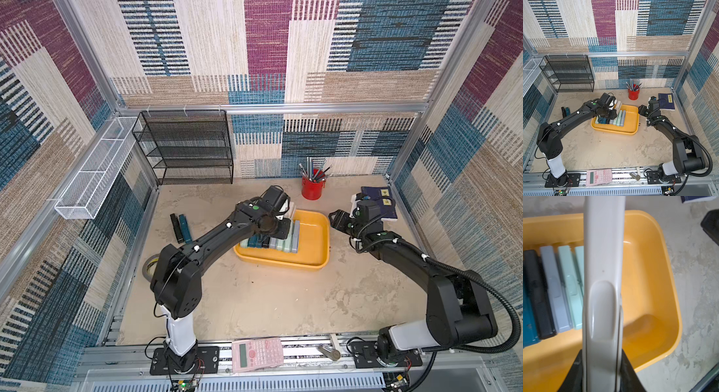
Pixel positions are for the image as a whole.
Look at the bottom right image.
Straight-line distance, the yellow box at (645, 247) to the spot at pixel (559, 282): 19.9 cm.
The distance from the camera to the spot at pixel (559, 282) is 16.9 cm.
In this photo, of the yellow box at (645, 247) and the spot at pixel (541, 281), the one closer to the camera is the spot at pixel (541, 281).
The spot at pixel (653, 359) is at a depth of 20.1 cm.
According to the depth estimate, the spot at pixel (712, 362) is 36.6 cm from the camera.
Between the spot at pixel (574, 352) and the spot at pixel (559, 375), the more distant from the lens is the spot at pixel (574, 352).
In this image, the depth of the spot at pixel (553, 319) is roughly 16.8 cm.
